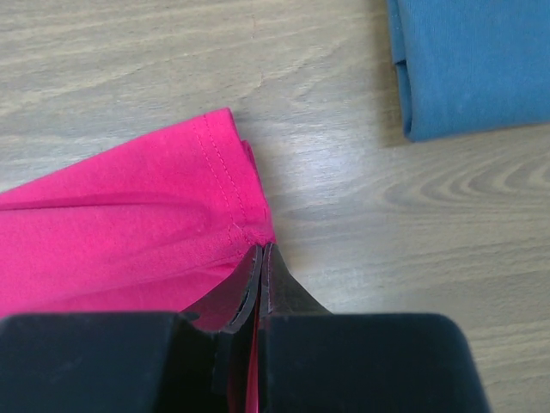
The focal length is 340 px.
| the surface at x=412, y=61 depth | 0.157 m |
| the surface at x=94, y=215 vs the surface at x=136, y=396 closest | The surface at x=136, y=396 |
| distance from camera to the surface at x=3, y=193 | 0.178 m |
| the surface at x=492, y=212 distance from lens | 0.197 m |
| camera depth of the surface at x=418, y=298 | 0.200 m |
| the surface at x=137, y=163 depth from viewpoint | 0.180 m |
